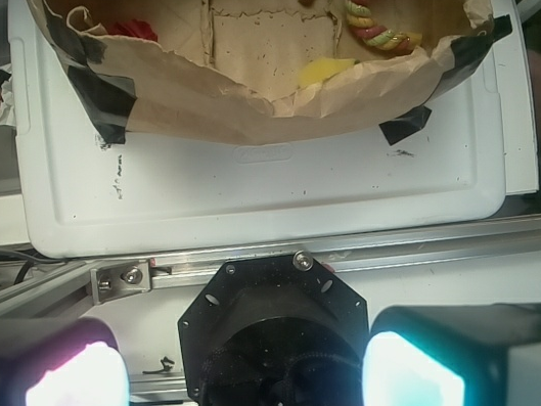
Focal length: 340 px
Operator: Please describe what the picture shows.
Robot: A brown paper bag or box with black tape on it holds a few colourful items and rests on a white plastic surface, with a metal rail and a black mechanical part with glowing lights on either side below it.
Operator: In this picture, how far from the camera is point <520, 24>?
Robot: I'd say 306 mm.
Operator: Where along the depth axis is point <56, 161>, counting from the camera?
Robot: Approximately 269 mm.
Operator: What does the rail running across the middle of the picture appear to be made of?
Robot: Metal, possibly aluminium
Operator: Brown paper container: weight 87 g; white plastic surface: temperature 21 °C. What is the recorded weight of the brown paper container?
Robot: 87 g
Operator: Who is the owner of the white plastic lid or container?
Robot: The photo does not show who owns it.
Operator: The spot located at <130, 28> is how far from the camera?
Robot: Roughly 270 mm.
